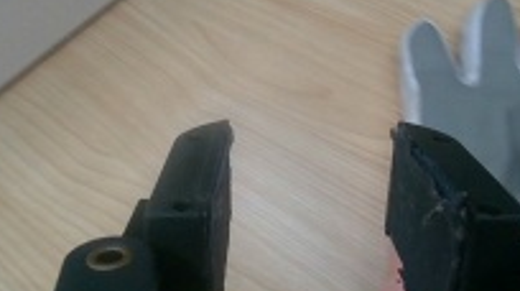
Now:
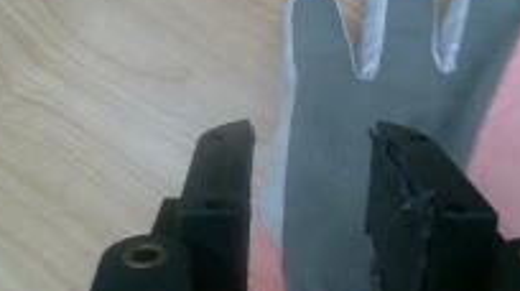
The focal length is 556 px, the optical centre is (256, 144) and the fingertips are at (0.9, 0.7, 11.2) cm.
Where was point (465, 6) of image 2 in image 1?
out of view
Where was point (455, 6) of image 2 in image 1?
out of view
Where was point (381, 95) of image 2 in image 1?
[483, 96]
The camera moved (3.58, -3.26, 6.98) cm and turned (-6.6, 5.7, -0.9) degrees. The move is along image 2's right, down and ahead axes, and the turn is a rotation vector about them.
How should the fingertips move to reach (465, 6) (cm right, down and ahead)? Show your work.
Same point in image 1: out of view, so can't triangulate
Estimated depth: about 19.6 cm
Right of the camera = (x - centre x) * depth / focal length = (465 - 256) * 19.6 / 556 = 7.4 cm
Down from the camera = (y - centre y) * depth / focal length = (6 - 144) * 19.6 / 556 = -4.9 cm
From the fingertips = (right, down, depth) - fingertips = (7.4, -4.9, 19.6) - (0.9, 0.7, 11.2) = (6.5, -5.6, 8.4) cm
Between the fingers? no
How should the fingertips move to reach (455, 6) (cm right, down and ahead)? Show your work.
Same point in image 1: out of view, so can't triangulate
Estimated depth: about 19.8 cm
Right of the camera = (x - centre x) * depth / focal length = (455 - 256) * 19.8 / 556 = 7.1 cm
Down from the camera = (y - centre y) * depth / focal length = (6 - 144) * 19.8 / 556 = -4.9 cm
From the fingertips = (right, down, depth) - fingertips = (7.1, -4.9, 19.8) - (0.9, 0.7, 11.2) = (6.2, -5.6, 8.6) cm
Between the fingers? no
